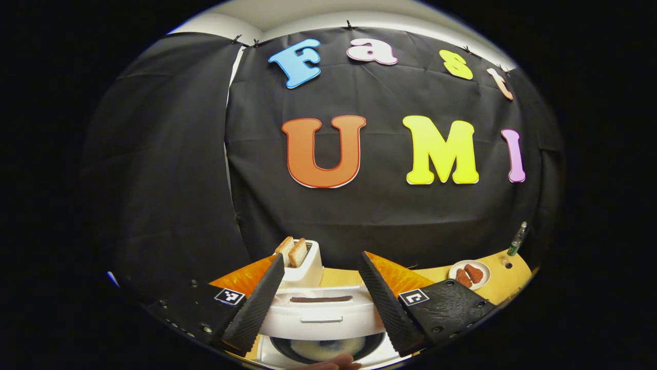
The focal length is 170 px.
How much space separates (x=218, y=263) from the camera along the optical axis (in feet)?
1.646

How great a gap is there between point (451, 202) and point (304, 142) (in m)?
0.606

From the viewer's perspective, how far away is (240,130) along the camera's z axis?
56.1 cm

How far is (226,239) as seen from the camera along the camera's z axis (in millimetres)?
554

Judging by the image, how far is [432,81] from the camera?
416 mm

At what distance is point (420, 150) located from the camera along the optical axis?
1.613ft

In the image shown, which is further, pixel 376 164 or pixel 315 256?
pixel 376 164

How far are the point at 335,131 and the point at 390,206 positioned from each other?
0.353m

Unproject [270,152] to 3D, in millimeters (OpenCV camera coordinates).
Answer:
(-214, -152, 579)

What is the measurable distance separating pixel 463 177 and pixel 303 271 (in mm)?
641

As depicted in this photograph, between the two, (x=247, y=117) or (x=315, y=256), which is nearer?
(x=315, y=256)

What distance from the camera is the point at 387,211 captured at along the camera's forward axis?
538 mm

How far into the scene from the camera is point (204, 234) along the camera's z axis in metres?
0.471

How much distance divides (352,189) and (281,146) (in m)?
0.318

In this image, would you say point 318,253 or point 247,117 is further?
point 247,117

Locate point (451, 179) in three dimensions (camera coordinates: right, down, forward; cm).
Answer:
(45.4, -3.5, 47.5)

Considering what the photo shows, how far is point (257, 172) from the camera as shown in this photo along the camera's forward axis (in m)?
0.585

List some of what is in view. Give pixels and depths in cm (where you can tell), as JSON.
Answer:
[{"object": "lid", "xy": [321, 313]}, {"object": "white toaster", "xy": [306, 265], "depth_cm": 36.5}, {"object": "pot", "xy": [328, 349]}]
